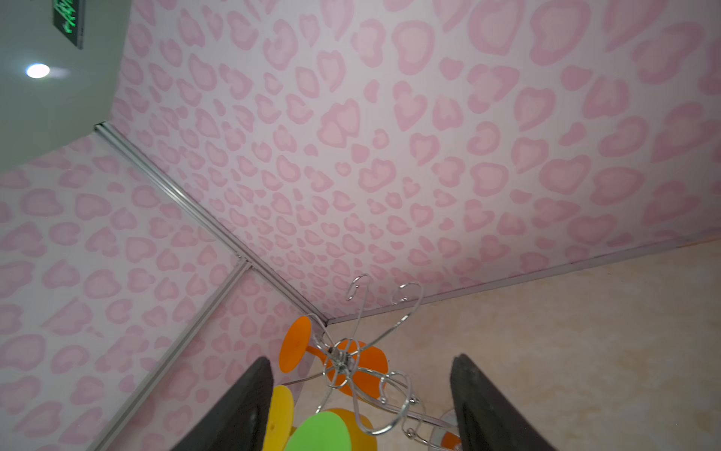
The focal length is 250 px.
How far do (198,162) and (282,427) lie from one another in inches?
28.29

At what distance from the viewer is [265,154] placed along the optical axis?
0.649 m

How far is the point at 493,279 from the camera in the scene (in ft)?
2.103

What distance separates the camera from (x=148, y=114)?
0.685m

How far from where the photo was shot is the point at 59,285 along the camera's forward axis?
60.3 cm

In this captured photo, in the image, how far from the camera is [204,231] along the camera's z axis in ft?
2.830

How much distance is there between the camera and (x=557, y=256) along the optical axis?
1.790ft

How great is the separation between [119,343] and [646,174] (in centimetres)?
115.8

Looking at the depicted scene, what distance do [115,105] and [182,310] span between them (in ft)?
1.874

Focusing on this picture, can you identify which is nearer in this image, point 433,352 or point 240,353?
point 433,352

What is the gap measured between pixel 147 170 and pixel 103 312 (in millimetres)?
393

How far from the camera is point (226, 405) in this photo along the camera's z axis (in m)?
0.071

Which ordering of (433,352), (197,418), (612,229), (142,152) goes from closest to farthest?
(612,229) < (433,352) < (197,418) < (142,152)

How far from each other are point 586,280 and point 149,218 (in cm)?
111.8

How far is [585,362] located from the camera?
406 millimetres

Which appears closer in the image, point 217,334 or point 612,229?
point 612,229

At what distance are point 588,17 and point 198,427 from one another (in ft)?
1.736

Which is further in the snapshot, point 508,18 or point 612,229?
point 612,229

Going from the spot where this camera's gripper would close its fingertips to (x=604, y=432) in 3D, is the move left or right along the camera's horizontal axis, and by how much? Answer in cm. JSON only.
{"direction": "right", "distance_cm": 33.8}

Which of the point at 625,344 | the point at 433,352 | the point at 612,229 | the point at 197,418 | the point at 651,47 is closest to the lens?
the point at 651,47

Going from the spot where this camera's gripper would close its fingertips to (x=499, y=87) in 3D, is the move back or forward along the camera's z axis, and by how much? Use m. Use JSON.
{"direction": "forward", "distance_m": 0.312}

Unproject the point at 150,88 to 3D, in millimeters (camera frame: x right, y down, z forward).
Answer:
(-520, -326, 631)

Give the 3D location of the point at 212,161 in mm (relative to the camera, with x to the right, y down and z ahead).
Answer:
(-416, -176, 720)

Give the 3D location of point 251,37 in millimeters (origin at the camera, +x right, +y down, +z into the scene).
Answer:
(-209, -347, 491)

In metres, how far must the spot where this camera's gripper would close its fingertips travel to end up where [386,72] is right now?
0.473

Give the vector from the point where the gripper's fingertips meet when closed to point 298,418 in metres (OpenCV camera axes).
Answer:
(-0.181, 0.492, 0.670)

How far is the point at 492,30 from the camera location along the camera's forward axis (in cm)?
36.8
